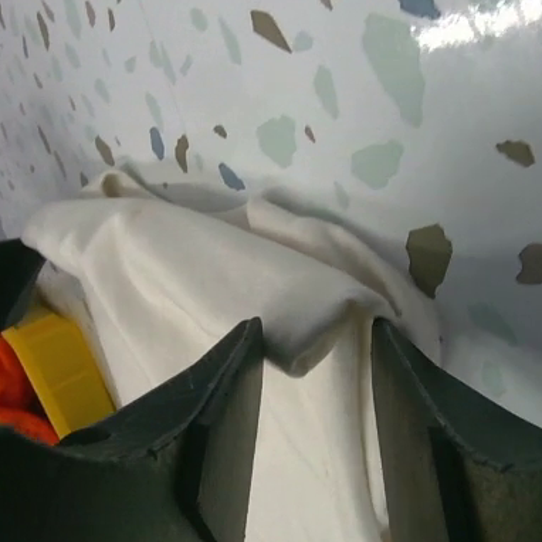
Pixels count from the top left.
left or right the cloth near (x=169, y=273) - Left.
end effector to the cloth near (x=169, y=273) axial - 46 millimetres.
